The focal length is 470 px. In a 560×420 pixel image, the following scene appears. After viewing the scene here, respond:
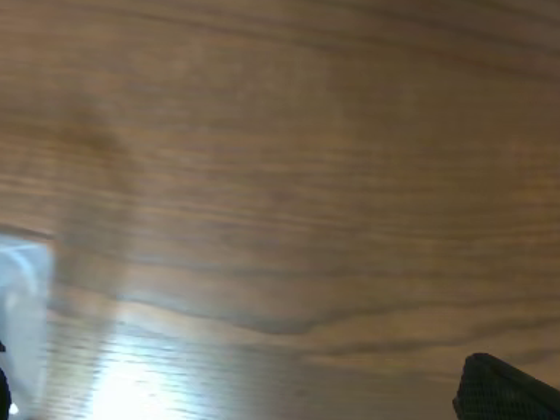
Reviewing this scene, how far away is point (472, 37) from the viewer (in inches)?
11.56

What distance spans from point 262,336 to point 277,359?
1.7 cm

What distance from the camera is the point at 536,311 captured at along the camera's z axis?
30.2 centimetres

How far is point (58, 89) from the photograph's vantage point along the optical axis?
0.937 feet

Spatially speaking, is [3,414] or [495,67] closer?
[3,414]

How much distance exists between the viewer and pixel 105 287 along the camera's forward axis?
0.29m

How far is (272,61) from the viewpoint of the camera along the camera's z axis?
29.0 centimetres

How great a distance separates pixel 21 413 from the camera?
0.955 feet

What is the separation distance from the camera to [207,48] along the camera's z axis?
288 millimetres

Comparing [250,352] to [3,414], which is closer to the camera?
[3,414]

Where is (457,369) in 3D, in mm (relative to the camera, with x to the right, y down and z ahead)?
(108, 99, 301)

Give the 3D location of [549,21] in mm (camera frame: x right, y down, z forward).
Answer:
(156, -110, 295)

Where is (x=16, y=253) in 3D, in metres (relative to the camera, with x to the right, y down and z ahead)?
(-0.170, 0.028, 0.288)

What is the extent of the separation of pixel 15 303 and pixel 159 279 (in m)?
0.10

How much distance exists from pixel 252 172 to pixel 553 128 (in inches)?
7.09

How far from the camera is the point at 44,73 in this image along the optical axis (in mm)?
285

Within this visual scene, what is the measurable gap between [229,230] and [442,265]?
0.434 feet

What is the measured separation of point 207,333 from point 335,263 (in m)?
0.09

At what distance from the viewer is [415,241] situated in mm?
297

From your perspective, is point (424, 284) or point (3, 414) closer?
point (3, 414)

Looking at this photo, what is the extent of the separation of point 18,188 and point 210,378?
17.4 cm
